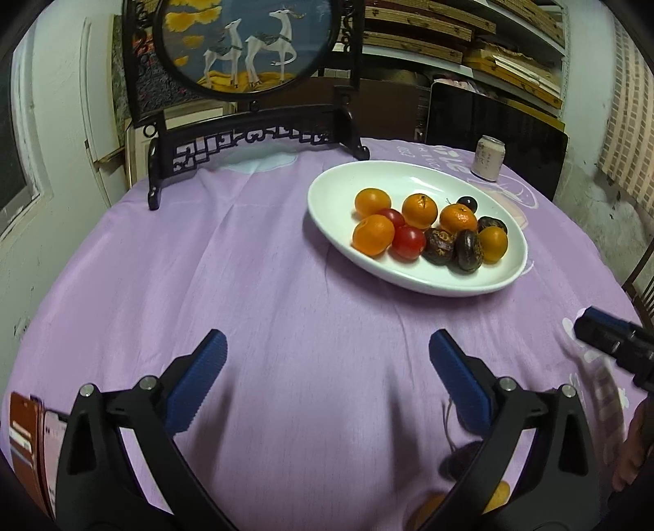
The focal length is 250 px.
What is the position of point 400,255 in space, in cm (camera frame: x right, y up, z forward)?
(6.5, 0.4, 21.7)

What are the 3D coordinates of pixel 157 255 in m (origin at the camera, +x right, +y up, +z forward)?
(-0.182, 0.004, 0.226)

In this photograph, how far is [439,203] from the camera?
31.6 centimetres

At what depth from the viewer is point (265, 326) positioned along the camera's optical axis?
0.576ft

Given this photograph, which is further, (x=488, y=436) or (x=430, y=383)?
(x=430, y=383)

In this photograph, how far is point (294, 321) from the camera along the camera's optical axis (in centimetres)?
18.1

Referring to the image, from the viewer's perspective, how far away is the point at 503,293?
20.7 cm

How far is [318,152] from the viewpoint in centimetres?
46.0

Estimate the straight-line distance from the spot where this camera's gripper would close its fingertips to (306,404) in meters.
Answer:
0.06

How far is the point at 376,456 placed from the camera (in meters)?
0.11

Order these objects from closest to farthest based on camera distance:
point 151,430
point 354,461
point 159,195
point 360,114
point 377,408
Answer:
point 151,430
point 354,461
point 377,408
point 159,195
point 360,114

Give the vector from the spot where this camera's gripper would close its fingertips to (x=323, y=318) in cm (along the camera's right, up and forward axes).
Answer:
(-0.2, -0.9, 5.3)

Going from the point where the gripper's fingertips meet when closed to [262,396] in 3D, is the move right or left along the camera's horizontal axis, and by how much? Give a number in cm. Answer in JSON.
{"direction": "left", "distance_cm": 4.0}

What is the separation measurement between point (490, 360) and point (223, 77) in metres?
0.48

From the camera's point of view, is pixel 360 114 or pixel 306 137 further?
pixel 360 114

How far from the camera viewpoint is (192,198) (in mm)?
317

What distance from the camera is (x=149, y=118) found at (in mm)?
268

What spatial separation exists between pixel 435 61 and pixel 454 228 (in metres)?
1.11

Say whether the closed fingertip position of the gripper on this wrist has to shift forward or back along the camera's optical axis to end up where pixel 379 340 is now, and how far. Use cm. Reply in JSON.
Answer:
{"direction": "forward", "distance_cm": 4.1}

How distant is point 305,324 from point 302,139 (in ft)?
1.24

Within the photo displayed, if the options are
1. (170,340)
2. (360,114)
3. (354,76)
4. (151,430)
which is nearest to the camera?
(151,430)

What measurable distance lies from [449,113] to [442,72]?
0.893ft

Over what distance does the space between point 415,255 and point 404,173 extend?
0.602 ft

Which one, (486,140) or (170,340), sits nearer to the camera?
(170,340)

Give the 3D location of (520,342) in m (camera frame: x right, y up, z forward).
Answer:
(0.171, -0.073, 0.164)

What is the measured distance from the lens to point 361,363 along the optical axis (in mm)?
158

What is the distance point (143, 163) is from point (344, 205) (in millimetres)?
1262
